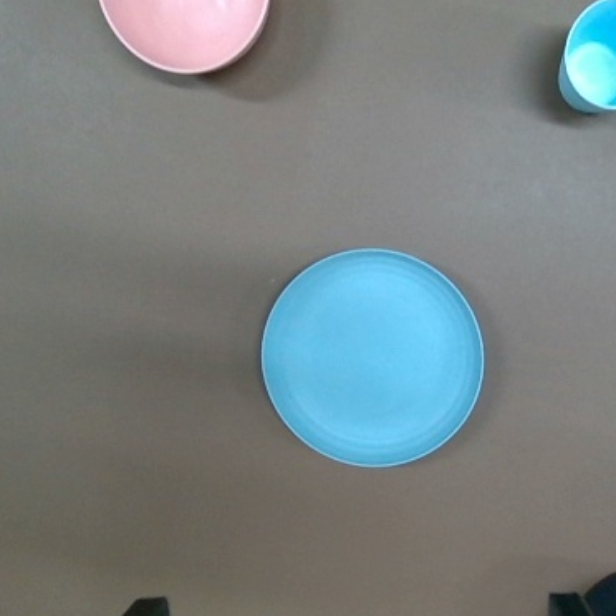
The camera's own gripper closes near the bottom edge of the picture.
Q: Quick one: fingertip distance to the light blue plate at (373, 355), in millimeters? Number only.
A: 440
